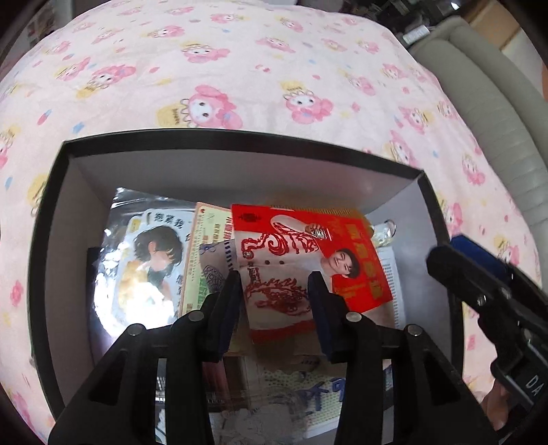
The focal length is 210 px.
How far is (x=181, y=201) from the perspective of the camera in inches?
5.83

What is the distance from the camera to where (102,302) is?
103 millimetres

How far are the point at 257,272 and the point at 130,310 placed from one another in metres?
0.092

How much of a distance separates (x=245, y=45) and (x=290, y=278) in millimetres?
413

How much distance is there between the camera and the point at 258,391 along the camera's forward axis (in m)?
0.113

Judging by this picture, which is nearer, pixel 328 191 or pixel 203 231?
pixel 203 231

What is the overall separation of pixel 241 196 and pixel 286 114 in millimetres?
160

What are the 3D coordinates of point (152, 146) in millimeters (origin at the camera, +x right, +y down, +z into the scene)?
(-70, -45, 103)

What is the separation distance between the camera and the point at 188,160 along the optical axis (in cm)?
12.1

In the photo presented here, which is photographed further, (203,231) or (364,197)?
(364,197)

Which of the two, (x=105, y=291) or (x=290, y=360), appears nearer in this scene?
(x=105, y=291)

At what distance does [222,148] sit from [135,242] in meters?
0.088

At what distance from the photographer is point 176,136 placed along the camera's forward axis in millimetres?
103

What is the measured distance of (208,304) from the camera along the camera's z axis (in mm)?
89

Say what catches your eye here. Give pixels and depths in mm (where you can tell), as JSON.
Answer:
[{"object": "grey sofa", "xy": [497, 103]}, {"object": "black open box", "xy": [240, 137], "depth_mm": 113}, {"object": "clear sleeve", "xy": [151, 260]}, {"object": "yellow-green leaflet", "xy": [194, 271], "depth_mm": 133}, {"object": "white perforated sheet", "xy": [390, 284]}, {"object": "red printed card", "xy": [308, 260], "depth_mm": 136}]

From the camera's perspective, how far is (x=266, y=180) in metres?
0.155

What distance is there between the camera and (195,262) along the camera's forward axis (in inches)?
5.34

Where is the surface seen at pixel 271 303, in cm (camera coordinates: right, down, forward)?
(-0.1, 4.7, 11.7)
